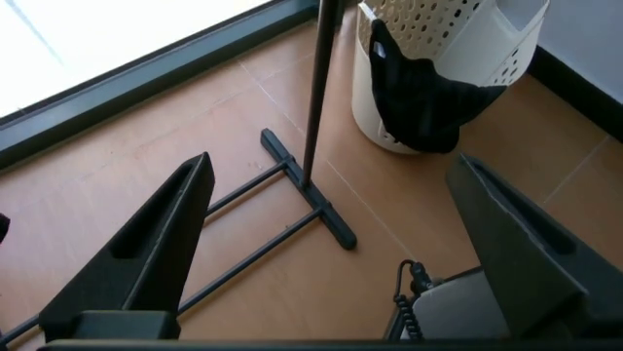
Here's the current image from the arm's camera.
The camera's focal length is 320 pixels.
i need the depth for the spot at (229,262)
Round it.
Approximately 80 centimetres.

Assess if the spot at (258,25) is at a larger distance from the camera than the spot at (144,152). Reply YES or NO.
YES

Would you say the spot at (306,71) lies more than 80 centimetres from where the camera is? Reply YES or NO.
YES

